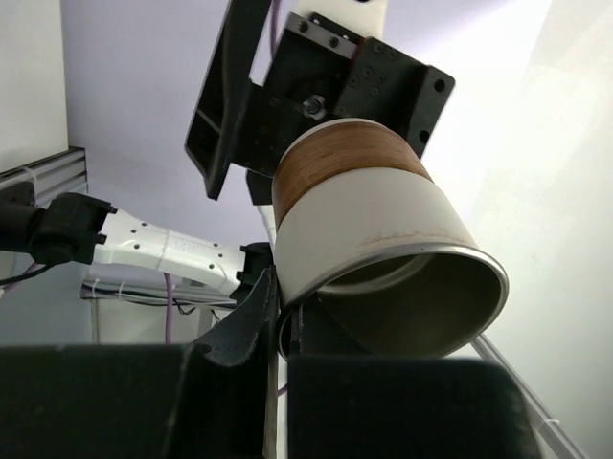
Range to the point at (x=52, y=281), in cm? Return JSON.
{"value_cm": 67.1}

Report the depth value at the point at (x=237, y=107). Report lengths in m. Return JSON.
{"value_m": 0.179}

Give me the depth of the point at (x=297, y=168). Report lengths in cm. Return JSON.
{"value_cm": 14.8}

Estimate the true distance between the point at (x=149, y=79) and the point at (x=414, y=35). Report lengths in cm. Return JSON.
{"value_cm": 51.5}

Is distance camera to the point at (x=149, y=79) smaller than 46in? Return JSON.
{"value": true}

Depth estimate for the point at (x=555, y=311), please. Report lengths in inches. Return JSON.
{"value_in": 44.2}

